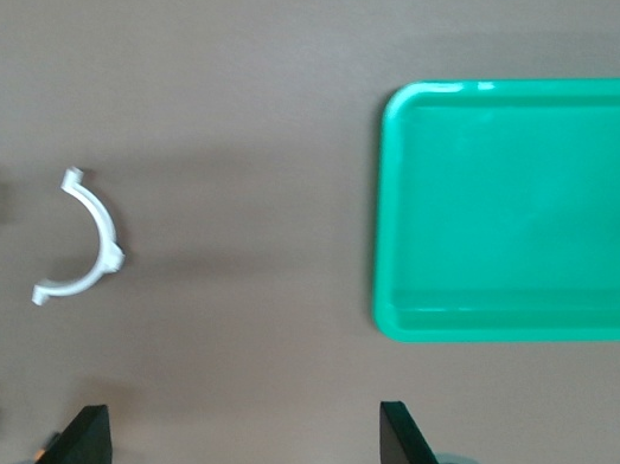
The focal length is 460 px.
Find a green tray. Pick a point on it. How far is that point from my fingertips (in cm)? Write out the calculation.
Where the fingertips would meet: at (245, 411), depth ≈ 16.4 cm
Green tray: at (522, 214), depth ≈ 47.0 cm
Ahead = object depth - fingertip depth = 47.0 - 16.4 = 30.6 cm
Right of the fingertips ≈ 26.5 cm
Down from the fingertips ≈ -9.0 cm
Straight-line distance = √(ahead² + right² + down²) = √(30.6² + 26.5² + (-9.0)²) = 41.5 cm
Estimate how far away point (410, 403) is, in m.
0.538
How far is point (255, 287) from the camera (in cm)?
49.8
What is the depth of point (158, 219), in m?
0.477
